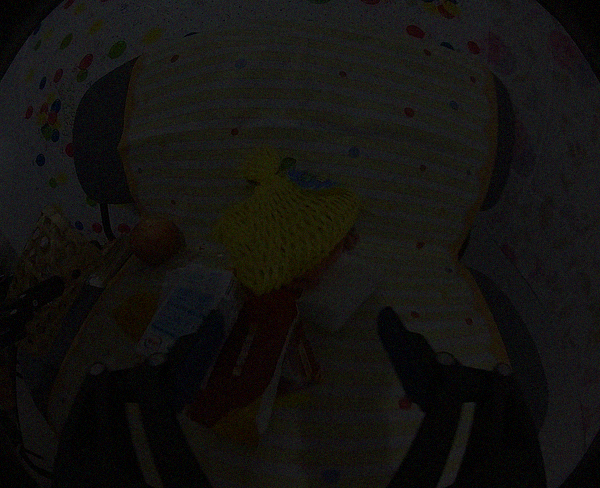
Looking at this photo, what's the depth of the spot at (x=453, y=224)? around 311mm
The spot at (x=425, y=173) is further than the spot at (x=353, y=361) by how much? around 65mm
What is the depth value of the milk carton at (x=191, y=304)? around 190mm
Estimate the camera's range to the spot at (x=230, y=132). around 252mm
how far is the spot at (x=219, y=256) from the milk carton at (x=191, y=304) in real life around 153mm
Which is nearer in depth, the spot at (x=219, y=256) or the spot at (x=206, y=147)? the spot at (x=206, y=147)
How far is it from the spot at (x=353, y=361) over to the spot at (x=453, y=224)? around 269mm
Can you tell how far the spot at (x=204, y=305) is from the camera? around 187mm
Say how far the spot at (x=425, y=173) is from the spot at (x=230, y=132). around 264mm
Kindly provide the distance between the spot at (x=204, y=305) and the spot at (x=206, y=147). around 202mm
